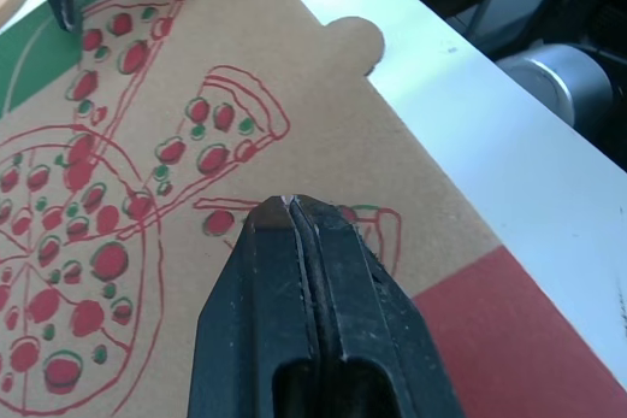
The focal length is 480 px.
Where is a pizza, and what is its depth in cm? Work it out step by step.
Location: (235, 118)
Edges: (155, 165), (267, 90)
Size in the image = √((267 − 155)² + (165 − 90)²) = 135 px
True size ≈ 3.7 cm
Distance = focal length × true size / size in the image = 480 × 3.7 / 135 = 13.2 cm
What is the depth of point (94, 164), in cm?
14.0
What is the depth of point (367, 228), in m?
0.10
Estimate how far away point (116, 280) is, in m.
0.12
